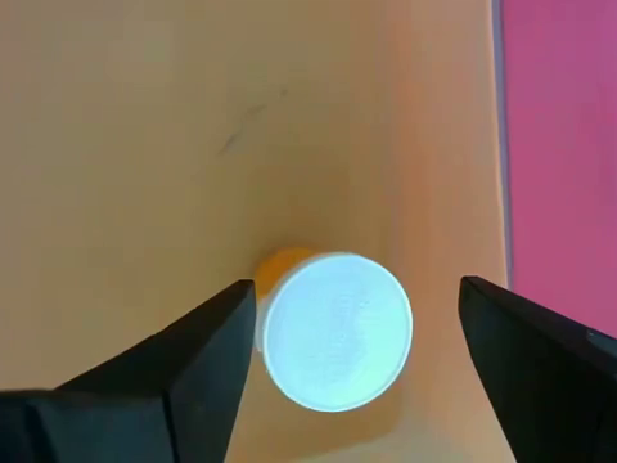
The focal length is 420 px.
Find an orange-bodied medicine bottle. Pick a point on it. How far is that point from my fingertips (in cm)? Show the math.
Where the fingertips would meet: pixel (367, 298), depth ≈ 10.9 cm
Orange-bodied medicine bottle: pixel (334, 331), depth ≈ 12.2 cm
Forward = object depth - fingertip depth = 12.2 - 10.9 = 1.3 cm
Right of the fingertips ≈ -0.8 cm
Down from the fingertips ≈ 1.2 cm
Straight-line distance = sqrt(forward^2 + right^2 + down^2) = sqrt(1.3^2 + (-0.8)^2 + 1.2^2) = 1.9 cm
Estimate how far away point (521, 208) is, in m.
0.214
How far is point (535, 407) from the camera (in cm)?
7.6
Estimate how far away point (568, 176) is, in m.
0.222
